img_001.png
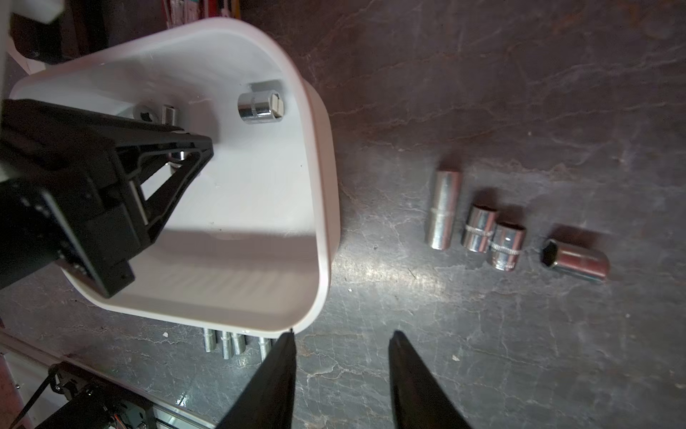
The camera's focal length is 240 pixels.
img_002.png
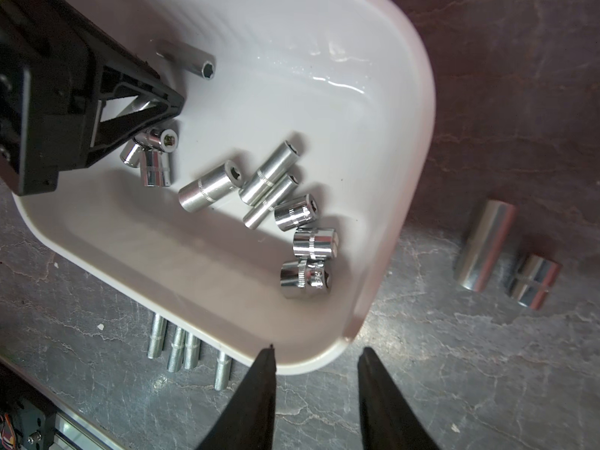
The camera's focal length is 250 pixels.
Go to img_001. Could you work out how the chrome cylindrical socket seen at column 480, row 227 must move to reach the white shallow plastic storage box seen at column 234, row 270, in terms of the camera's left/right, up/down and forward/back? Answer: left by 180 millimetres, down by 41 millimetres, forward by 72 millimetres
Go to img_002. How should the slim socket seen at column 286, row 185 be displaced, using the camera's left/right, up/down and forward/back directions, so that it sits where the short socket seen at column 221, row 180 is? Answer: left by 47 millimetres, up by 4 millimetres, forward by 8 millimetres
